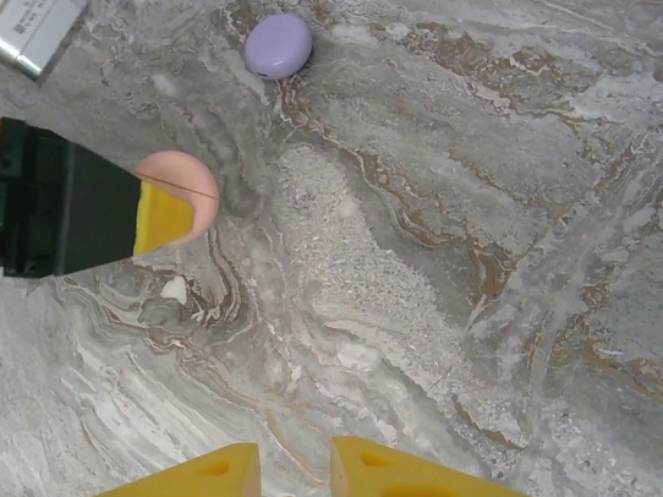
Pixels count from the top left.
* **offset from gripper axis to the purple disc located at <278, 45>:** 0.8 cm left, then 7.9 cm up
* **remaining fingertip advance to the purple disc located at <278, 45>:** 30.5 cm
